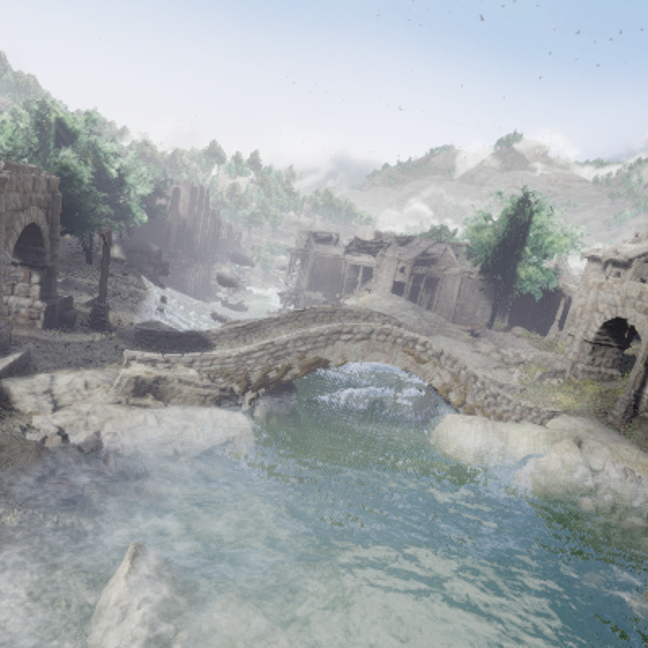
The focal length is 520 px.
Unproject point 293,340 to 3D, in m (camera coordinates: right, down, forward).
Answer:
(-1.19, 0.72, 21.19)

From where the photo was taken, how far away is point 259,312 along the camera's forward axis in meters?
53.8

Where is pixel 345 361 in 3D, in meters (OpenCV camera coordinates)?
(0.94, 1.63, 21.82)

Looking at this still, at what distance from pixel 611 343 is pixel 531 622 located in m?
21.8

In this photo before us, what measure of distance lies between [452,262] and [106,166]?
34.9m

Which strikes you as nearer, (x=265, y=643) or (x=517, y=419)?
(x=265, y=643)

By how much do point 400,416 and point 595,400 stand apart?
10675mm

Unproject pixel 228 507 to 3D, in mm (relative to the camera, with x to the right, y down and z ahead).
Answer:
(-2773, 5428, 15198)

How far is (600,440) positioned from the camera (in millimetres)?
22134

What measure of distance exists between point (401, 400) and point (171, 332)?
12.4 metres

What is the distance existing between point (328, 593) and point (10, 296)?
1791cm

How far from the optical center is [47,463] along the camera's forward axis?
13586 mm

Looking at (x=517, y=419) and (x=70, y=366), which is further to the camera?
(x=517, y=419)

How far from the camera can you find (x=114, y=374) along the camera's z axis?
19449mm

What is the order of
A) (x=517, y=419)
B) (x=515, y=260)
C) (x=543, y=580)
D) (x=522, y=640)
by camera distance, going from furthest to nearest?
(x=515, y=260) → (x=517, y=419) → (x=543, y=580) → (x=522, y=640)

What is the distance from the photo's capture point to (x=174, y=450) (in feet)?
54.6

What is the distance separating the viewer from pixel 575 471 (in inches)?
789

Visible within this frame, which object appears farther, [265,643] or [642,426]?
[642,426]

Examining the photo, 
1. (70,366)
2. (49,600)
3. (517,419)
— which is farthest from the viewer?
(517,419)

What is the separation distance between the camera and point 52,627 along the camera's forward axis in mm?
9150

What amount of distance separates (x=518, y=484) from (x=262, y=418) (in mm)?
10598

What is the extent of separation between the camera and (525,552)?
50.2 ft

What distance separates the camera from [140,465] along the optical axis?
1497 centimetres
